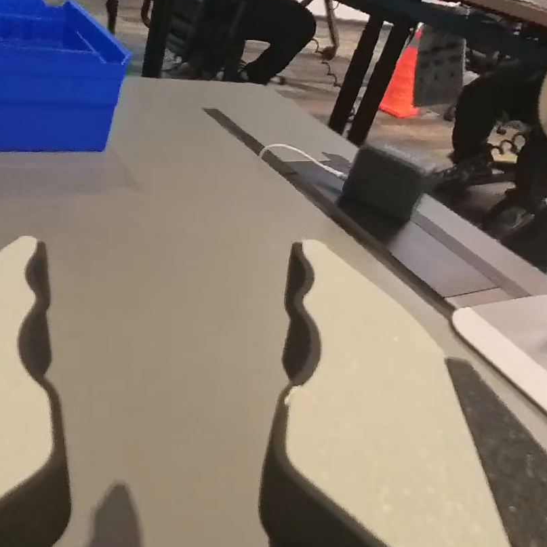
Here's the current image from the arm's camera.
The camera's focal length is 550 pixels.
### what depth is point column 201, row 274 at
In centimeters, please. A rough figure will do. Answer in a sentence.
From where the picture was taken, point column 201, row 274 is about 43 cm away.

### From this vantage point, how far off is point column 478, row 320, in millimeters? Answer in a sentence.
The estimated depth of point column 478, row 320 from the camera is 485 mm.

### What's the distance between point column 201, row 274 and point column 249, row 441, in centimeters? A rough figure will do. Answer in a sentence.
The real-world distance between point column 201, row 274 and point column 249, row 441 is approximately 16 cm.

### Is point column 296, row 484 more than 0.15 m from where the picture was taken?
Nope

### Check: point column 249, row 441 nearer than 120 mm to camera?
Nope

